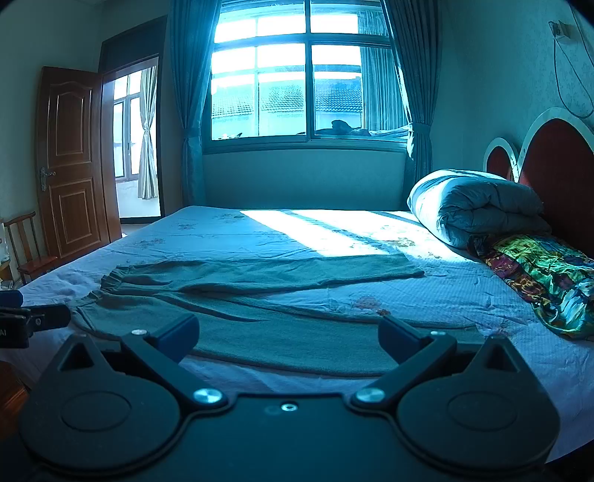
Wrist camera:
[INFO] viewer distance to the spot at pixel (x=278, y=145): 76.8 in
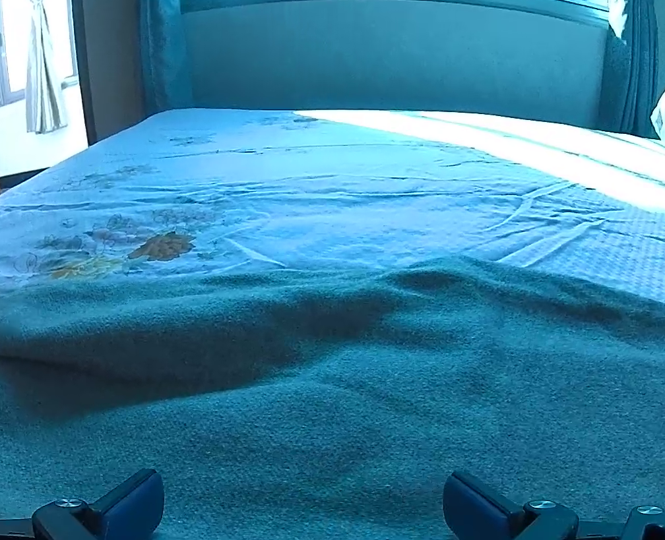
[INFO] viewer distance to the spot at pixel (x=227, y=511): 5.7 in
